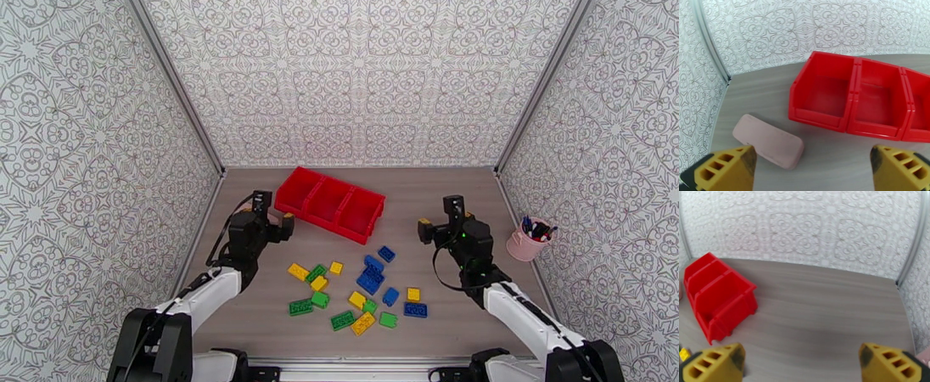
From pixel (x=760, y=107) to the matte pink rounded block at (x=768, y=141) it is 4.9 inches.
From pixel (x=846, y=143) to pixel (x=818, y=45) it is 12.9 inches.
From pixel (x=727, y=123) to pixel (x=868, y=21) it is 21.7 inches.
